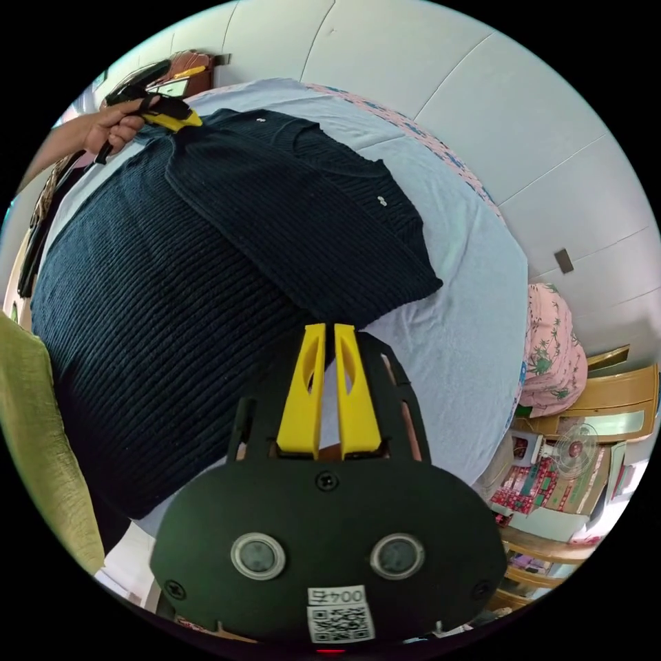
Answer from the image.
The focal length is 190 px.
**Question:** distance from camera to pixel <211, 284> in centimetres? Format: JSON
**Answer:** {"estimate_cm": 18.2}

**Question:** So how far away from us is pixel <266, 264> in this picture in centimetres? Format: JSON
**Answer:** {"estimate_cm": 19.4}

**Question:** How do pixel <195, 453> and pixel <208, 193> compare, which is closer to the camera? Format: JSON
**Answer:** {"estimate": "pixel <195, 453>"}

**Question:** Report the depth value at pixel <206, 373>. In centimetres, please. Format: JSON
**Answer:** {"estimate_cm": 16.7}

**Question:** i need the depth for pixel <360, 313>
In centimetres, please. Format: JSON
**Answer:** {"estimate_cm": 20.6}

